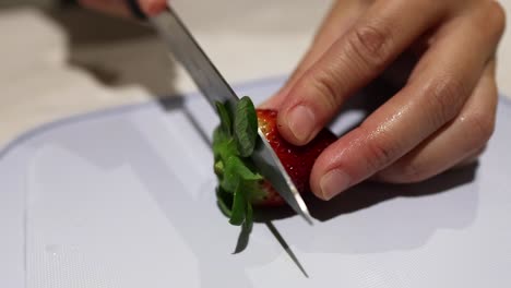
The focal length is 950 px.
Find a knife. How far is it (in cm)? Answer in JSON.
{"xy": [228, 97], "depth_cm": 31.9}
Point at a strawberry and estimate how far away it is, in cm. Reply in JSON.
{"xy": [242, 167], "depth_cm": 30.6}
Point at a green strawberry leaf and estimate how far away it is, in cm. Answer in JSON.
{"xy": [246, 127], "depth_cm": 29.8}
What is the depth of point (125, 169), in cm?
35.9
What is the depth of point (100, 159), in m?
0.365
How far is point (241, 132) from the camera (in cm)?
30.0
